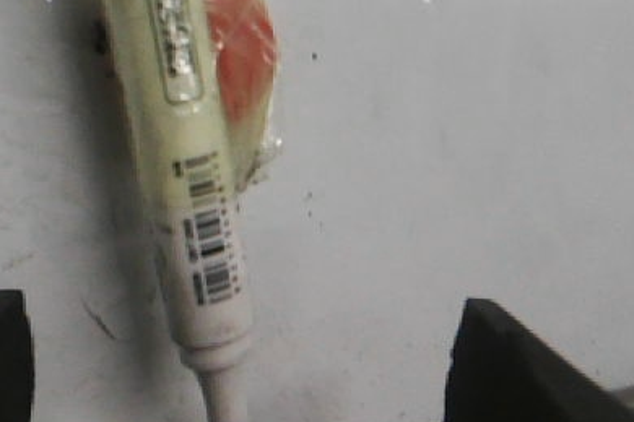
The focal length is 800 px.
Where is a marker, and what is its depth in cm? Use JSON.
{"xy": [161, 49], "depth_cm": 12.0}
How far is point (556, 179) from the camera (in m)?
0.178
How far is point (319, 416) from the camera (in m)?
0.168
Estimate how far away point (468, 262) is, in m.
0.174
